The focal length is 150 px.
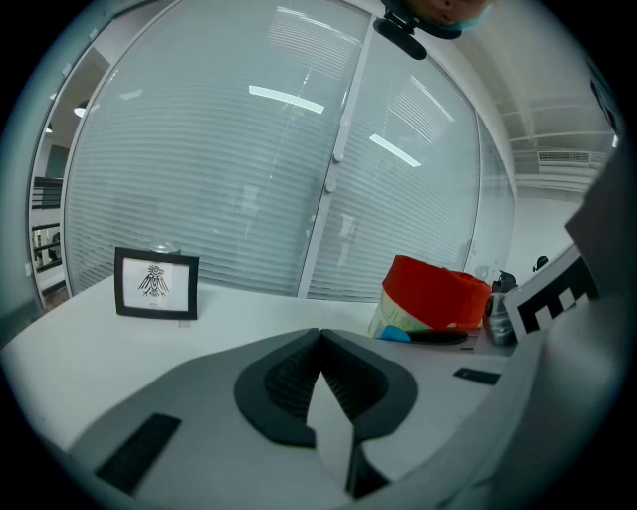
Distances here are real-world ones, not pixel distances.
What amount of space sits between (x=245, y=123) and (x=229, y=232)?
0.308m

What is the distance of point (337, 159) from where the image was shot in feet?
1.252

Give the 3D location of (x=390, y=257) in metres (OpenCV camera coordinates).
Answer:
(0.277, 0.017, 0.542)

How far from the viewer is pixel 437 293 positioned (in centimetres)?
15.6

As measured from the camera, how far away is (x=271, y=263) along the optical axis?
1.368ft

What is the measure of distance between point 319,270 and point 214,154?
448mm

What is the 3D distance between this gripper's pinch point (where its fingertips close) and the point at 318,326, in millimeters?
218

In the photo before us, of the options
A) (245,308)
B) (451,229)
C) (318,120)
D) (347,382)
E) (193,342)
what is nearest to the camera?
(347,382)

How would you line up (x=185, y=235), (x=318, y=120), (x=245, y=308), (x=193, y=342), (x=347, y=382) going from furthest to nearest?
(x=318, y=120), (x=185, y=235), (x=245, y=308), (x=193, y=342), (x=347, y=382)

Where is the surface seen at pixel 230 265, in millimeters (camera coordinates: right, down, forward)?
(-245, 35, 381)

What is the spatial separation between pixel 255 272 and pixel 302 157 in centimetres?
35.1

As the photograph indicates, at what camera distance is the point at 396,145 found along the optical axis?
45.1cm

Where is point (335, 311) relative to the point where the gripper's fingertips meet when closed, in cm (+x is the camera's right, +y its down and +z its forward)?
(3.9, 10.4, 27.5)

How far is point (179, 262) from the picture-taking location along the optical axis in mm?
191

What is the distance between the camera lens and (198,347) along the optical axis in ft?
0.519

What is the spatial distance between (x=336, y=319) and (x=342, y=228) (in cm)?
26.5

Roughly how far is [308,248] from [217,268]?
26.4 cm

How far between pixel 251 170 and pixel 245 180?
0.031 metres

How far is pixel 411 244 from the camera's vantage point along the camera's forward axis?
22.19 inches

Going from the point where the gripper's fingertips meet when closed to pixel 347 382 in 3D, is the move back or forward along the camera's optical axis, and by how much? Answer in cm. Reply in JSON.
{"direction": "back", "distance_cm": 4.0}

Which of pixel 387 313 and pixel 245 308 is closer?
pixel 387 313

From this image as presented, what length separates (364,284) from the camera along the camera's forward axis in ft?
1.740

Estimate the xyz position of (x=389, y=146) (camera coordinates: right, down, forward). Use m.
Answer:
(0.257, -0.383, 0.444)

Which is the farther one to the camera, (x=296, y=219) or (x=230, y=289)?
(x=296, y=219)

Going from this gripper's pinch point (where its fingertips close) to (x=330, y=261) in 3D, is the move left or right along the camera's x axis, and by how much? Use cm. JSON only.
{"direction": "right", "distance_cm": 3.1}

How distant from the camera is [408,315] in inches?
6.98
